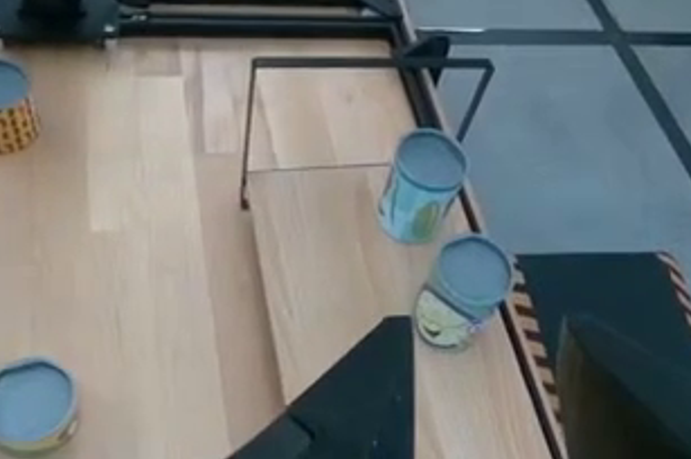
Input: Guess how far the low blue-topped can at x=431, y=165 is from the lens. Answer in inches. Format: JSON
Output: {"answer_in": 24.2}
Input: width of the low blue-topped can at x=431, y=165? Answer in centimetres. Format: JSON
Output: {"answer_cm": 5.4}
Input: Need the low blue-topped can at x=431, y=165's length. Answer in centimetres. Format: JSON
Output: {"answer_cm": 10.2}
